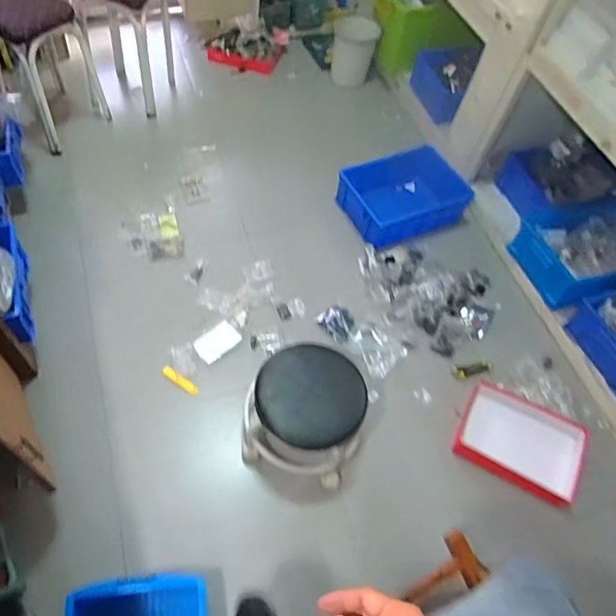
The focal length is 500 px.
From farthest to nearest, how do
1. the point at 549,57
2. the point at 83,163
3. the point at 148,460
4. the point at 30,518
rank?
the point at 83,163
the point at 549,57
the point at 148,460
the point at 30,518

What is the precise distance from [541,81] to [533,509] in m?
1.248

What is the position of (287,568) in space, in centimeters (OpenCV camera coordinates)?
(-5.8, 66.5, 123.6)

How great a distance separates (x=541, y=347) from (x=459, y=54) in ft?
3.895

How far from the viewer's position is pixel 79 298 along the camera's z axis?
4.999 feet

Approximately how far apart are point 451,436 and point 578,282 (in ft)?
2.012

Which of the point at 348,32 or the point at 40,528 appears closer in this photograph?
the point at 40,528

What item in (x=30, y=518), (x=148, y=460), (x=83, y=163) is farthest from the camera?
(x=83, y=163)

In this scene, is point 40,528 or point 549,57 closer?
point 40,528

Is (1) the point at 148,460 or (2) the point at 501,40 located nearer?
(1) the point at 148,460

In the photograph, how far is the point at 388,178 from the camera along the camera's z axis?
1924mm

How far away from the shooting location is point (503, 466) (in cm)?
149.3

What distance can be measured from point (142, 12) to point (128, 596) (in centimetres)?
195.0

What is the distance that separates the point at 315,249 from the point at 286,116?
90.6cm

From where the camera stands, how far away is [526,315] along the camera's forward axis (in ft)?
5.794

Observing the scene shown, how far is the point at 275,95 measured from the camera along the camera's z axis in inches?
92.88

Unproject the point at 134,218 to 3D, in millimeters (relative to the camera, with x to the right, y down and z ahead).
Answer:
(-640, -321, 1770)

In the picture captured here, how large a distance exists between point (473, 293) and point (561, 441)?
0.536m

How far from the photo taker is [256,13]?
7.783ft

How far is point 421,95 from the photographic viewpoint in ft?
7.236

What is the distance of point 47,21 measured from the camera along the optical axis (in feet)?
5.340

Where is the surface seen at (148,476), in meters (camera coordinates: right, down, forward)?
(-0.448, 0.470, 1.312)

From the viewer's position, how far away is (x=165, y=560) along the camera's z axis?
120.0cm
